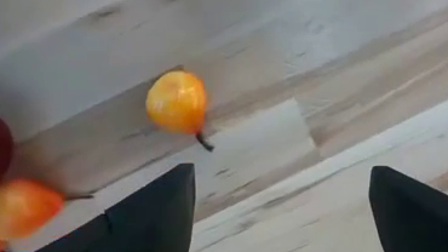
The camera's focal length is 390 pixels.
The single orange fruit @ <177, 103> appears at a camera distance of 197 millimetres.
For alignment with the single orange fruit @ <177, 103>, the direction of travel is left.
